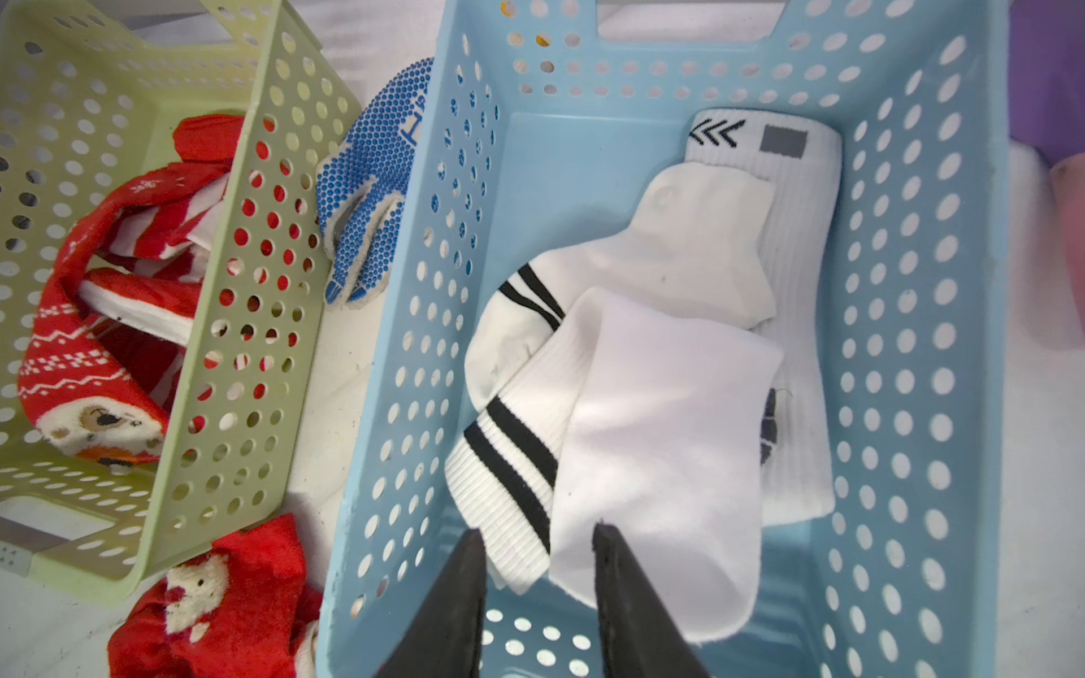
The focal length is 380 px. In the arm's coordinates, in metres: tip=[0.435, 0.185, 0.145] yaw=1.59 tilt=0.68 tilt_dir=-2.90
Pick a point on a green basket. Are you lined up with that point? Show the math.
Green basket: at (99, 95)
Spot straight below the gripper: (568, 490)
Offset right in the picture ≈ -0.341 m
Offset up in the picture ≈ 0.242 m
Picture right, in the arm's axes = (cos(yaw), sin(yaw)) = (cos(1.59), sin(1.59)) = (-0.019, 1.000)
Picture up, in the arm's axes = (-sin(yaw), cos(yaw)) = (-1.000, -0.019)
Move = offset right · picture right + offset up · picture up = -0.341 · (-0.019, 1.000) + 0.242 · (-1.000, -0.019) = (-0.236, -0.346) m
Goal = tip + move = (0.435, 0.185) + (-0.236, -0.346) = (0.199, -0.161) m
Distance to move = √((-0.236)² + (-0.346)²) = 0.419 m
Lined up (within 0.02 m)? 0.419 ≥ 0.02, so no
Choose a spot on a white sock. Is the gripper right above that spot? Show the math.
White sock: at (680, 262)
Spot straight below the gripper: (568, 490)
Offset right in the picture ≈ 0.056 m
Offset up in the picture ≈ 0.103 m
Picture right, in the arm's axes = (cos(yaw), sin(yaw)) = (cos(1.59), sin(1.59)) = (-0.019, 1.000)
Picture up, in the arm's axes = (-sin(yaw), cos(yaw)) = (-1.000, -0.019)
Move = offset right · picture right + offset up · picture up = 0.056 · (-0.019, 1.000) + 0.103 · (-1.000, -0.019) = (-0.104, 0.054) m
Goal = tip + move = (0.435, 0.185) + (-0.104, 0.054) = (0.331, 0.239) m
Distance to move = √((-0.104)² + 0.054²) = 0.117 m
Lined up (within 0.02 m)? 0.117 ≥ 0.02, so no
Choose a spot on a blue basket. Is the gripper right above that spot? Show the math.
Blue basket: at (551, 128)
Spot straight below the gripper: (568, 490)
Offset right in the picture ≈ -0.012 m
Offset up in the picture ≈ 0.195 m
Picture right, in the arm's axes = (cos(yaw), sin(yaw)) = (cos(1.59), sin(1.59)) = (-0.019, 1.000)
Picture up, in the arm's axes = (-sin(yaw), cos(yaw)) = (-1.000, -0.019)
Move = offset right · picture right + offset up · picture up = -0.012 · (-0.019, 1.000) + 0.195 · (-1.000, -0.019) = (-0.195, -0.016) m
Goal = tip + move = (0.435, 0.185) + (-0.195, -0.016) = (0.240, 0.169) m
Distance to move = √((-0.195)² + (-0.016)²) = 0.196 m
Lined up (within 0.02 m)? 0.196 ≥ 0.02, so no
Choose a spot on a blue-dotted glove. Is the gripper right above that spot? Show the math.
Blue-dotted glove: at (363, 175)
Spot straight below the gripper: (568, 490)
Offset right in the picture ≈ -0.136 m
Offset up in the picture ≈ 0.174 m
Picture right, in the arm's axes = (cos(yaw), sin(yaw)) = (cos(1.59), sin(1.59)) = (-0.019, 1.000)
Picture up, in the arm's axes = (-sin(yaw), cos(yaw)) = (-1.000, -0.019)
Move = offset right · picture right + offset up · picture up = -0.136 · (-0.019, 1.000) + 0.174 · (-1.000, -0.019) = (-0.171, -0.139) m
Goal = tip + move = (0.435, 0.185) + (-0.171, -0.139) = (0.264, 0.046) m
Distance to move = √((-0.171)² + (-0.139)²) = 0.220 m
Lined up (within 0.02 m)? 0.220 ≥ 0.02, so no
